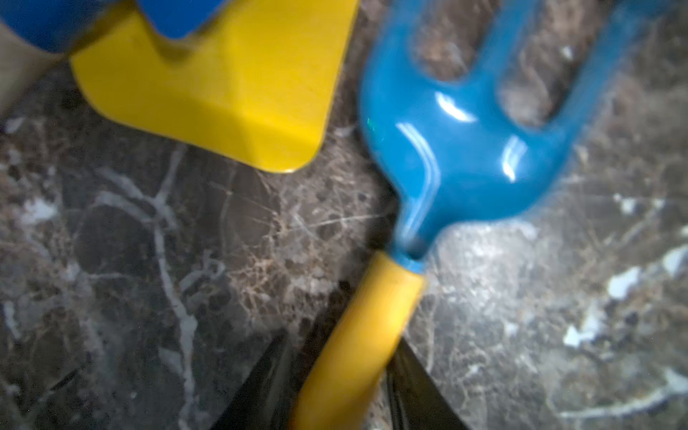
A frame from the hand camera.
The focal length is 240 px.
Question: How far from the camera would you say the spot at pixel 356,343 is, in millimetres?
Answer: 77 mm.

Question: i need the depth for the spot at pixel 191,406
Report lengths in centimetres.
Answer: 10.4 cm.

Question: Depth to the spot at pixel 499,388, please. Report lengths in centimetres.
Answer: 9.9 cm.

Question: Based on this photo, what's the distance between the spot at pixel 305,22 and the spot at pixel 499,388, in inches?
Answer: 5.9 in.

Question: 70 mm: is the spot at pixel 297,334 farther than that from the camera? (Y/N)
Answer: Y.

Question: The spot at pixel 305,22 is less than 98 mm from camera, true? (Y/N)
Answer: Y.

